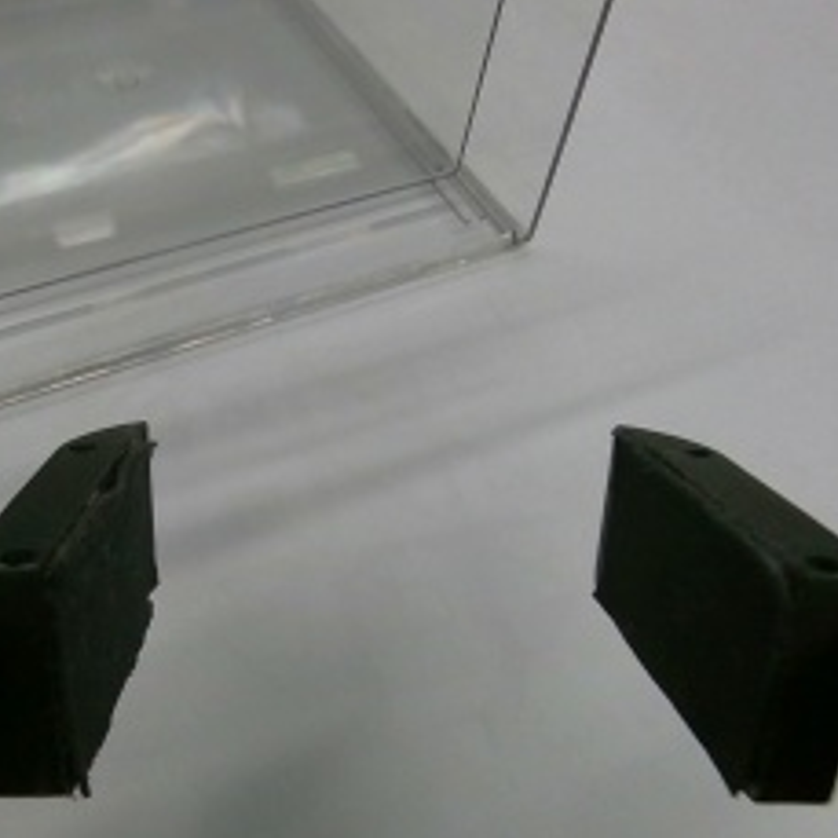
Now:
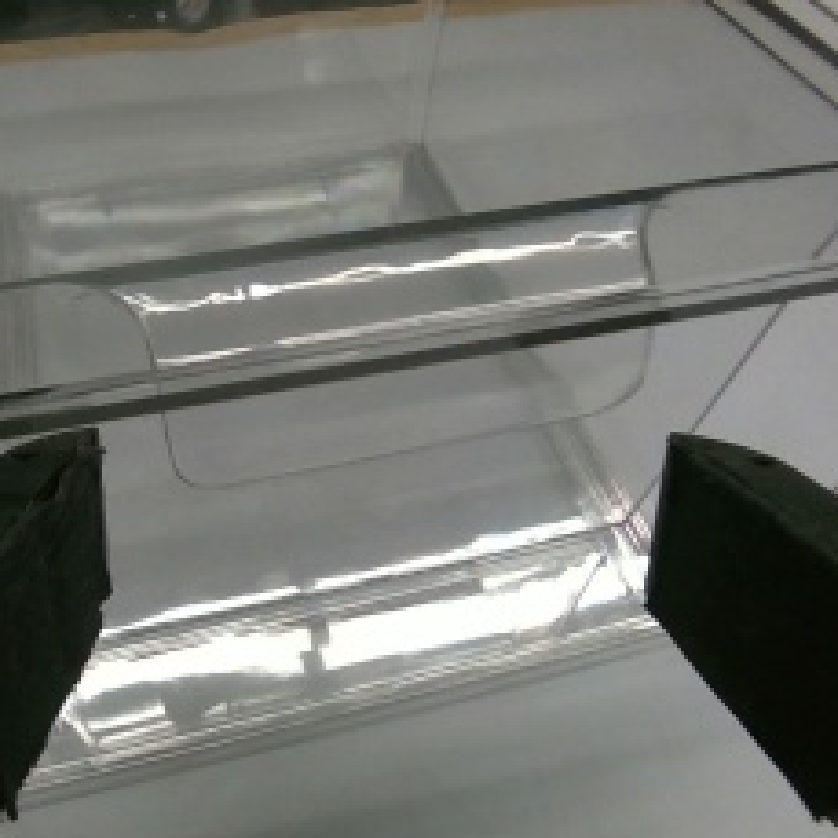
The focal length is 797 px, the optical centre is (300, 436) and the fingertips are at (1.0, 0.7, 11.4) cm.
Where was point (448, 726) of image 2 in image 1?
[323, 335]
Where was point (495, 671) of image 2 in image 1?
[358, 291]
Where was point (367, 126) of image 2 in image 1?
out of view
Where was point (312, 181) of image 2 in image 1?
out of view
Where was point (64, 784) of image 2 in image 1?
out of view
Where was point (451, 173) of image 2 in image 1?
out of view
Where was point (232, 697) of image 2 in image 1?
[128, 332]
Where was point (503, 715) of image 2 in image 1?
[368, 321]
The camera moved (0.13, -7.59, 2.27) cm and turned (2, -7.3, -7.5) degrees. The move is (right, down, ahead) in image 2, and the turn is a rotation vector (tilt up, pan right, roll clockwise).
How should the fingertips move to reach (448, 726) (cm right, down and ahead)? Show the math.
In image 1: (323, 335)
Lens distortion: small
Without the rotation = (323, 335) rotated by (-2, 7.3, 7.5) degrees = (436, 373)
Disparity in y = 373 - 726 = -353 px
Pixels from centre = 373 - 436 = -63 px
Depth = (focal length * move down - pixels from centre * move ahead) / disparity = (797 * (-7.59) - (-63) * 2.27) / (-353) = (-6049.23 - (-143.01)) / (-353) = -5906.22 / (-353) = 16.7 cm
Right of the camera = (x - centre x) * depth / focal length = (448 - 300) * 16.7 / 797 = 3.1 cm
Down from the camera = (y - centre y) * depth / focal length = (726 - 436) * 16.7 / 797 = 6.1 cm
From the fingertips = (right, down, depth) - fingertips = (3.1, 6.1, 16.7) - (1.0, 0.7, 11.4) = (2.1, 5.4, 5.3) cm
If I closed now, would that point be between the fingertips? no
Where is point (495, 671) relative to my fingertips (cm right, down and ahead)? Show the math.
In image 1: (358, 291)
Lens distortion: small
Without the rotation = (358, 291) rotated by (-2, 7.3, 7.5) degrees = (478, 333)
Disparity in y = 333 - 671 = -338 px
Pixels from centre = 333 - 436 = -103 px
Depth = (focal length * move down - pixels from centre * move ahead) / disparity = (797 * (-7.59) - (-103) * 2.27) / (-338) = (-6049.23 - (-233.81)) / (-338) = -5815.42 / (-338) = 17.2 cm
Right of the camera = (x - centre x) * depth / focal length = (495 - 300) * 17.2 / 797 = 4.2 cm
Down from the camera = (y - centre y) * depth / focal length = (671 - 436) * 17.2 / 797 = 5.1 cm
From the fingertips = (right, down, depth) - fingertips = (4.2, 5.1, 17.2) - (1.0, 0.7, 11.4) = (3.2, 4.4, 5.8) cm
If I closed now, would that point be between the fingertips? no
